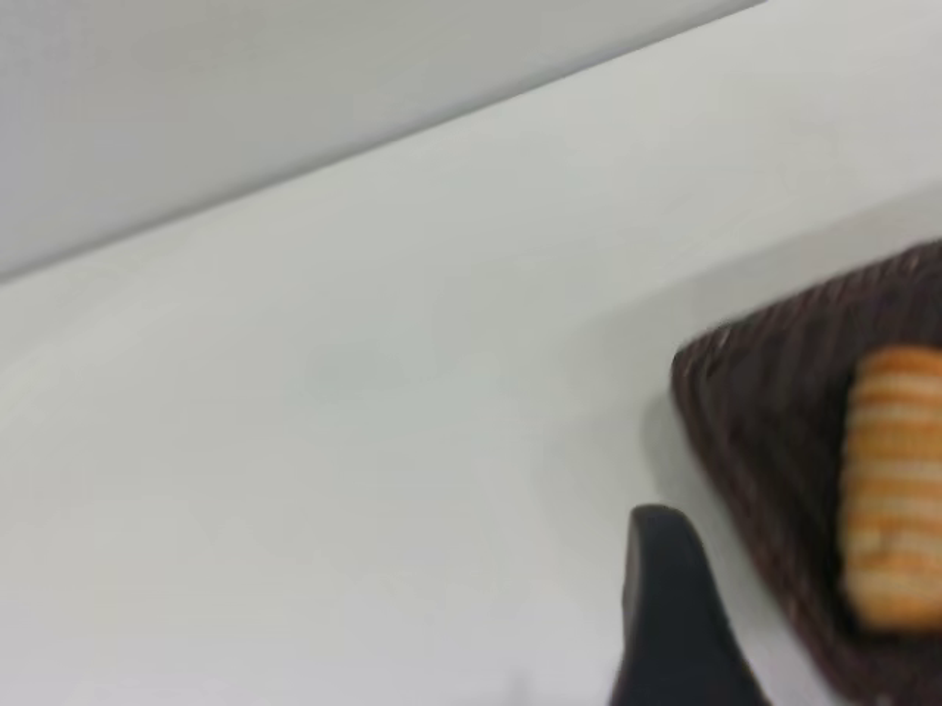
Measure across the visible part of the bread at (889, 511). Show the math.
Physical size ≈ 14.9 cm
Edge pixels: (889, 347), (889, 634)
Size in pixels = 634 − 347 = 287 px
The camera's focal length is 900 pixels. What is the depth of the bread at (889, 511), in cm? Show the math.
Distance = focal length × physical size ÷ size in pixels = 900 × 14.9 ÷ 287 = 46.7 cm
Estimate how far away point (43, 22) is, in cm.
47.2
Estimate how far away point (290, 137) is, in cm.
60.6
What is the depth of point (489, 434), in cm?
53.6
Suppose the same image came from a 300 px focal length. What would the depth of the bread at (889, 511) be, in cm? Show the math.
Distance = focal length × physical size ÷ size in pixels = 300 × 14.9 ÷ 287 = 15.6 cm
